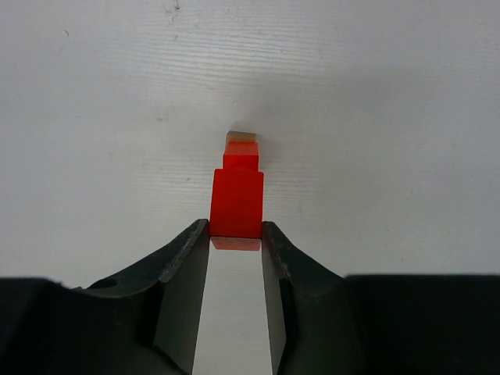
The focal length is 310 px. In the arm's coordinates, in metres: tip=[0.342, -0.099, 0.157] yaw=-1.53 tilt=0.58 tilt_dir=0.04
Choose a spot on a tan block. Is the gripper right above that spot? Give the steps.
Tan block: pixel (241, 137)
Spot straight below the gripper: (235, 227)
Offset right in the image ≈ 0.000 m
Offset up in the image ≈ 0.026 m
Image right, in the arm's axes = (cos(yaw), sin(yaw)) = (cos(-1.53), sin(-1.53)) = (0.041, -0.999)
Image up, in the arm's axes = (-sin(yaw), cos(yaw)) = (0.999, 0.041)
Move = offset right · image right + offset up · image up = 0.000 · (0.041, -0.999) + 0.026 · (0.999, 0.041) = (0.026, 0.001) m
Target = tip + move = (0.342, -0.099) + (0.026, 0.001) = (0.368, -0.098) m
Distance to move = √(0.026² + 0.001²) = 0.026 m
Lined up (within 0.02 m)? 0.026 ≥ 0.02, so no
